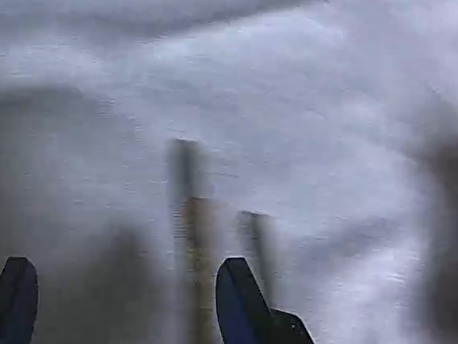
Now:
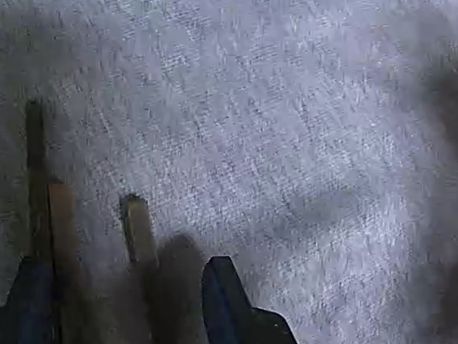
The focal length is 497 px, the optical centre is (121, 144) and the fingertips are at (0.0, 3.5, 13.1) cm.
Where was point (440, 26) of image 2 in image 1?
[448, 114]
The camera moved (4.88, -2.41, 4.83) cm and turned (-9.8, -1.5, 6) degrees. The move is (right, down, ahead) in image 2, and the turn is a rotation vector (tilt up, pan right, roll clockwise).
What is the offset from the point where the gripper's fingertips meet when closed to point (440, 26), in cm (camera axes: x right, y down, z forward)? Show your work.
Match in image 1: (448, 114)
Lens distortion: too large to triangulate
Estimated depth ≈ 15.5 cm
Right of the camera ≈ 12.0 cm
Down from the camera ≈ -4.4 cm
From the fingertips = (right, down, depth) - fingertips = (12.0, -4.4, 15.5) - (0.0, 3.5, 13.1) = (12.0, -7.9, 2.4) cm
Between the fingers? no
